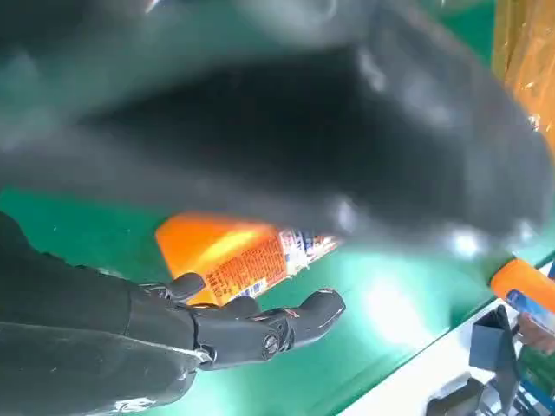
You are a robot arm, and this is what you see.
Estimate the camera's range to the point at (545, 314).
60.4 cm

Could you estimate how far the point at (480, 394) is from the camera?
89.9 cm

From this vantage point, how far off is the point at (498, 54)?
36.7 cm

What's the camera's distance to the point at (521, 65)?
37.1 cm

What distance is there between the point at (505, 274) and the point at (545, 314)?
7.6 cm

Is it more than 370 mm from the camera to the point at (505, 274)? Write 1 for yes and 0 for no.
1

